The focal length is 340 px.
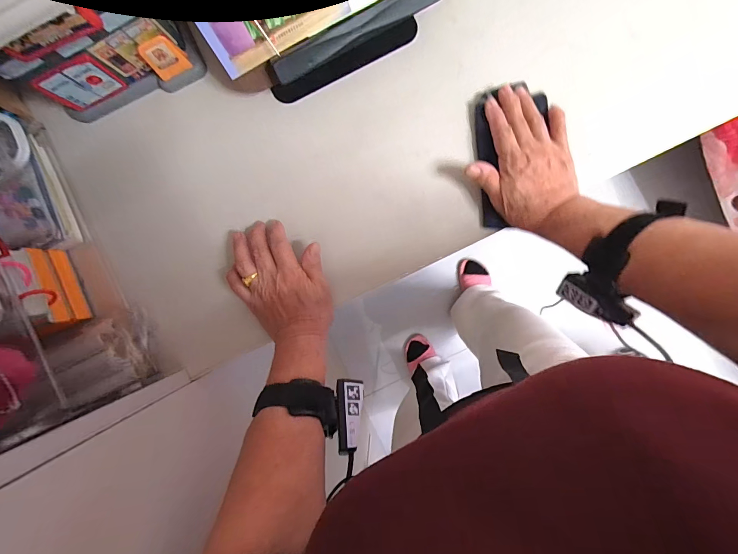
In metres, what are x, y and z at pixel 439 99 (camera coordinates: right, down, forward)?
(0.083, -0.208, 0.402)

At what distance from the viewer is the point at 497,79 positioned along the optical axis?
0.404 meters

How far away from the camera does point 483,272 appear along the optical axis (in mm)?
1133

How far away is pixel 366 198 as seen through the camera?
412mm

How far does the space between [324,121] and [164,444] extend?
1.300 ft

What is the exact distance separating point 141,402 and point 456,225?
0.386 metres

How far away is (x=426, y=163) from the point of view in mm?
404

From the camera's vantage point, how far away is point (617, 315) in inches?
12.59

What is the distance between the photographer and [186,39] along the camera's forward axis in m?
0.404

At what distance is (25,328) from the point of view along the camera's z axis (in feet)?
0.971

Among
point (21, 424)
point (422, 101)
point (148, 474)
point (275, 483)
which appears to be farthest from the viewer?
point (422, 101)

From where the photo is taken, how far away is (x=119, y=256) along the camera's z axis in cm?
43.5

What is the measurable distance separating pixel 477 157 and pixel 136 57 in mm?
394

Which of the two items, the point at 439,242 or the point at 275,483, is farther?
the point at 439,242

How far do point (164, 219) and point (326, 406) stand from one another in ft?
1.159

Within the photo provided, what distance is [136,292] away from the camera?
423 mm

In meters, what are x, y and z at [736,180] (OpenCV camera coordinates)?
(0.902, -0.236, 0.843)

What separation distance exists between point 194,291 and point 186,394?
5.51 inches

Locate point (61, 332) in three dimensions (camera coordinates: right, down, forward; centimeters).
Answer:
(-30.4, 5.5, 33.9)

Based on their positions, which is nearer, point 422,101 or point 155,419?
point 155,419

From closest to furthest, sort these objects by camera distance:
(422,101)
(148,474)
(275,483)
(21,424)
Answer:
(275,483), (21,424), (148,474), (422,101)

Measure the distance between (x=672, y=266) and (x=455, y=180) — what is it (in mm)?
221
